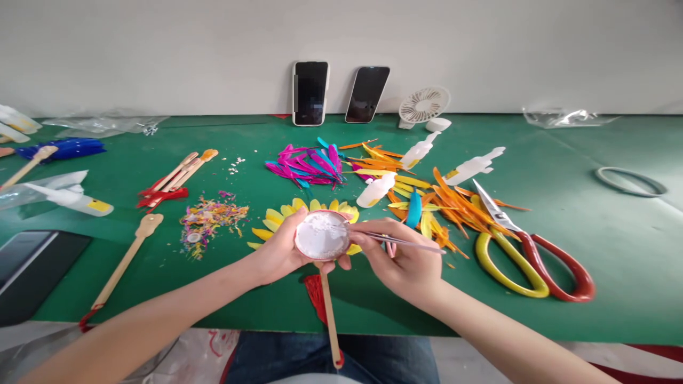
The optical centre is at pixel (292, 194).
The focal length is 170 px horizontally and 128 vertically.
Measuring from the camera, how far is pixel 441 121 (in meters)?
0.44

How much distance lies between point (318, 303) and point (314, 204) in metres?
0.18

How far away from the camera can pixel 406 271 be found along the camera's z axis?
0.465ft

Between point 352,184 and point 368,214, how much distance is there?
0.275ft

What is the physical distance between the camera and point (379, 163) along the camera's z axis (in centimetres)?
35.6

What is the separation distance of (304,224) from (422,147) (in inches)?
11.07

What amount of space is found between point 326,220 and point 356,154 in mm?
266

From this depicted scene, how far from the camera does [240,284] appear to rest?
0.17m

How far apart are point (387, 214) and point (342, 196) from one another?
3.24 inches

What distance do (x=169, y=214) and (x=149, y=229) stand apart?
4.0cm

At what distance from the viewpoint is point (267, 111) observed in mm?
511

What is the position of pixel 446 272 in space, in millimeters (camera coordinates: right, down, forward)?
(200, 135, 223)

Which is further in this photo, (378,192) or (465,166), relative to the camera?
(465,166)

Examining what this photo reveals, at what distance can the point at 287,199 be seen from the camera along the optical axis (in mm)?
311

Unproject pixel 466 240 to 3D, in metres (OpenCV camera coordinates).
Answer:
(0.258, 0.091, 0.253)

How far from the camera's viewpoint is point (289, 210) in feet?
0.96

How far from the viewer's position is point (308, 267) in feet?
0.76

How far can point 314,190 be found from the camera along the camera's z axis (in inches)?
12.60

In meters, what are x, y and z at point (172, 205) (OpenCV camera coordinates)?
(-0.216, 0.026, 0.313)
